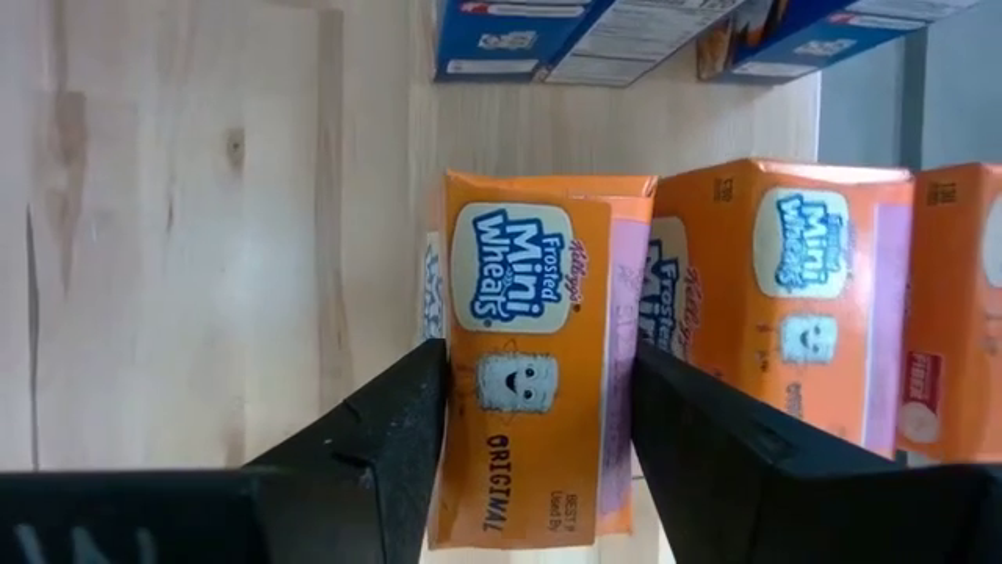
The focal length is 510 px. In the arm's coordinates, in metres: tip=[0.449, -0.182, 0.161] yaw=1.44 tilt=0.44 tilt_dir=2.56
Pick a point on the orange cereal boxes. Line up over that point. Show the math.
Orange cereal boxes: pixel (540, 353)
Going straight down, the gripper lands at: (548, 363)
Error right in the picture ≈ -0.007 m
Error up in the picture ≈ 0.005 m
Picture right, in the arm's axes = (cos(yaw), sin(yaw)) = (cos(1.44), sin(1.44)) = (0.130, 0.991)
Picture up, in the arm's axes = (-sin(yaw), cos(yaw)) = (-0.991, 0.130)
Move = error right × picture right + error up × picture up = -0.007 × (0.130, 0.991) + 0.005 × (-0.991, 0.130) = (-0.006, -0.006) m
Goal = tip + move = (0.449, -0.182) + (-0.006, -0.006) = (0.443, -0.188) m
Distance to move = √((-0.006)² + (-0.006)²) = 0.008 m
Lined up before moving (within 0.02 m)? 0.008 < 0.02, so yes
